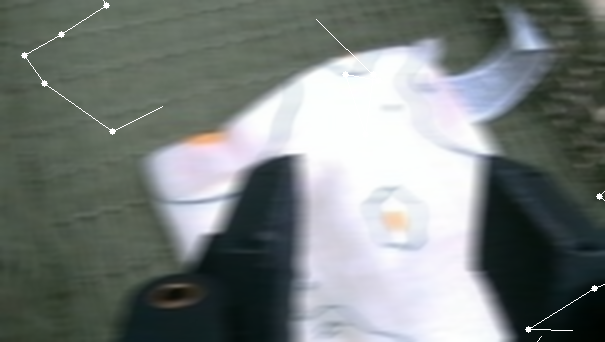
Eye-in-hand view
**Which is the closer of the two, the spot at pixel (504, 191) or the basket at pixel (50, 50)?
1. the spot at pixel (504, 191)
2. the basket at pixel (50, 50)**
1. the spot at pixel (504, 191)

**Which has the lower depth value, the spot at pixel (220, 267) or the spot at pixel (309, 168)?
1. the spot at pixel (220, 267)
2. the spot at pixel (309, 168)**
1. the spot at pixel (220, 267)

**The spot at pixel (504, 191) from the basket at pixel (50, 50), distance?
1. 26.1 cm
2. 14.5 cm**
1. 26.1 cm

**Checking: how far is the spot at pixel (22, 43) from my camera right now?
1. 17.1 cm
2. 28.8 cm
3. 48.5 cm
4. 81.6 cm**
2. 28.8 cm

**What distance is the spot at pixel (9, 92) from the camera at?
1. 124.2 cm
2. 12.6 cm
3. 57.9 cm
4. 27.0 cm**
4. 27.0 cm

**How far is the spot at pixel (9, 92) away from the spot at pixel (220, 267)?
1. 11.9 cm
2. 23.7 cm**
2. 23.7 cm

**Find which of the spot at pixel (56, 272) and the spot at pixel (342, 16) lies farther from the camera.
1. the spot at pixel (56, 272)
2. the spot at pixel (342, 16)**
2. the spot at pixel (342, 16)

